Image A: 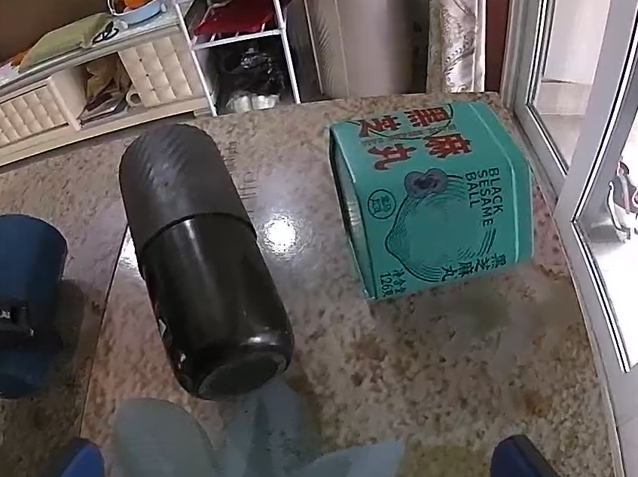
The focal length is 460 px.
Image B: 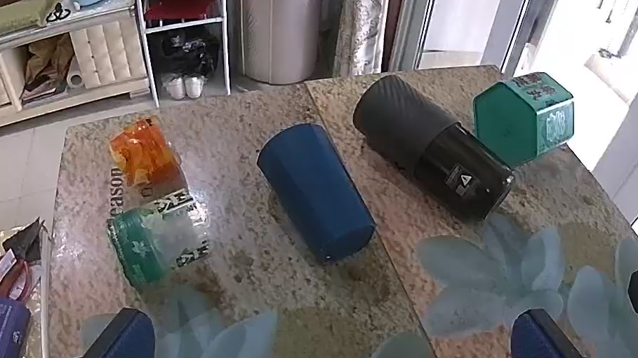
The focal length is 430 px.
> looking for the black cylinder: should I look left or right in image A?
left
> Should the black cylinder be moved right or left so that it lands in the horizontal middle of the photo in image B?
left
